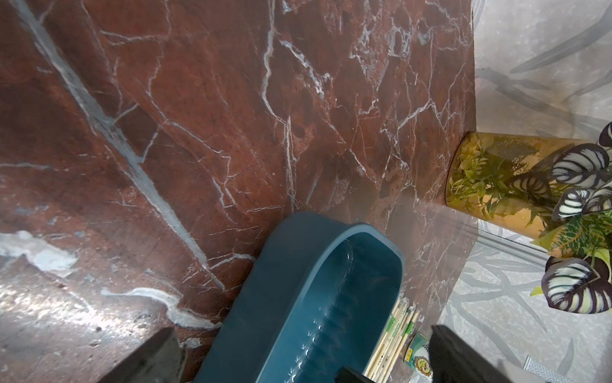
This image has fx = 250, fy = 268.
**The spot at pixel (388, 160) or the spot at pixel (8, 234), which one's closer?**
The spot at pixel (8, 234)

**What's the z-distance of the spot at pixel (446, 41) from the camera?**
~12.9 in

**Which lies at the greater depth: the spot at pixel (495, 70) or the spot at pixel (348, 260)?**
The spot at pixel (495, 70)

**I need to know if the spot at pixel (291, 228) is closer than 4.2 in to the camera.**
No

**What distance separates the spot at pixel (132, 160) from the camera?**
~5.2 in

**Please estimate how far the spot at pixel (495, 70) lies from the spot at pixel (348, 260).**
~15.9 in

